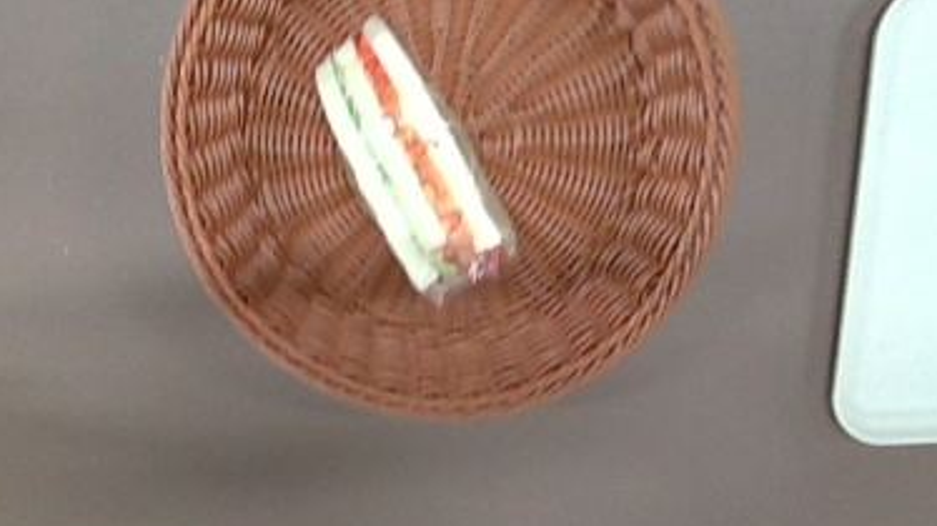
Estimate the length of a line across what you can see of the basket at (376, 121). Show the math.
Real size ≈ 28.7 cm
Endpoints: (164, 121), (735, 121)
Size in the image = 735 - 164 = 571 px
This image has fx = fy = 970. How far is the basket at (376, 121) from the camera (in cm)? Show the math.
Distance from the camera = focal length * real size / size in the image = 970 * 28.7 / 571 = 48.8 cm
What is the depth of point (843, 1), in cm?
51.2
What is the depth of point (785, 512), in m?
0.62
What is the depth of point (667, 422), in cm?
60.2
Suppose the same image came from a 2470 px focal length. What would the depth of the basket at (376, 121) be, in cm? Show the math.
Distance from the camera = focal length * real size / size in the image = 2470 * 28.7 / 571 = 124.1 cm
